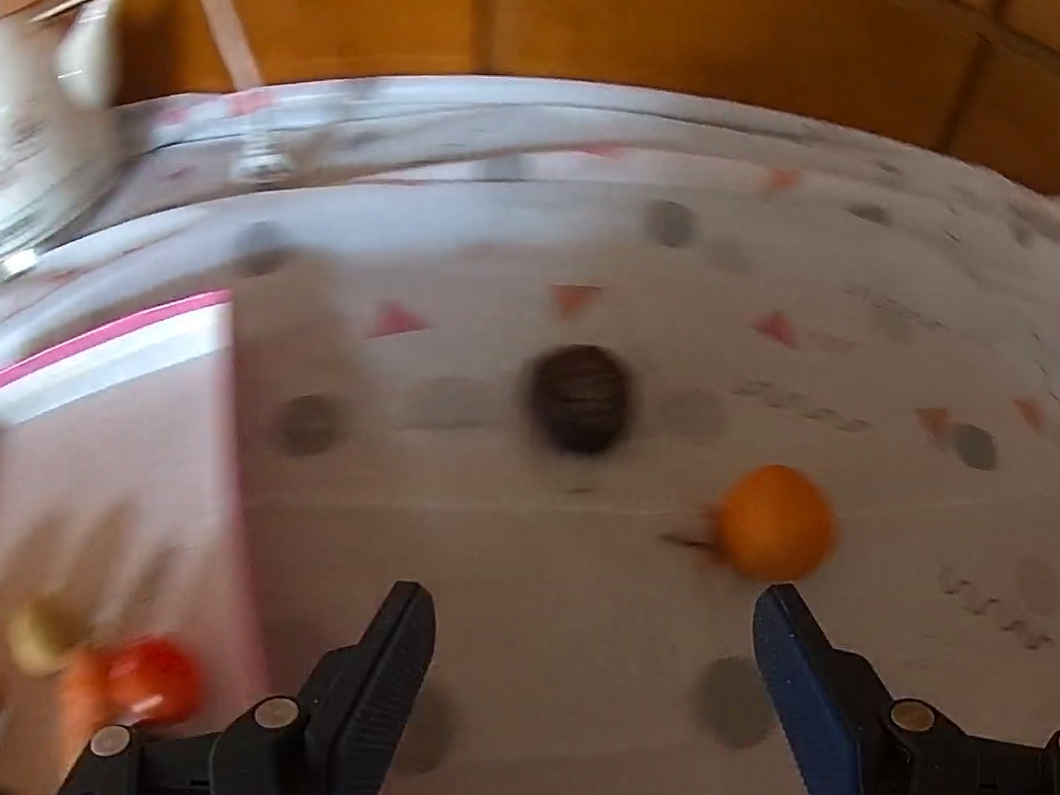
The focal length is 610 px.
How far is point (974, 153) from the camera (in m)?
0.426
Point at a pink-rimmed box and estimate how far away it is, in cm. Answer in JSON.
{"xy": [83, 476], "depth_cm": 18.7}
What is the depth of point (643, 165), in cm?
31.6
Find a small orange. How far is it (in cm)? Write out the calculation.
Location: (774, 516)
Opposite edges: (734, 566), (815, 485)
Apparent size = sqrt((815 - 734)^2 + (566 - 485)^2) = 115 px
True size: about 3.9 cm
Depth = focal length * true size / apparent size = 610 * 3.9 / 115 = 20.7 cm
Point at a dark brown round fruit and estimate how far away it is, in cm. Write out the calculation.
Location: (577, 382)
Opposite edges: (529, 400), (628, 400)
Apparent size = 628 - 529 = 99 px
True size: about 3.7 cm
Depth = focal length * true size / apparent size = 610 * 3.7 / 99 = 22.8 cm
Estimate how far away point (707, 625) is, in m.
0.195
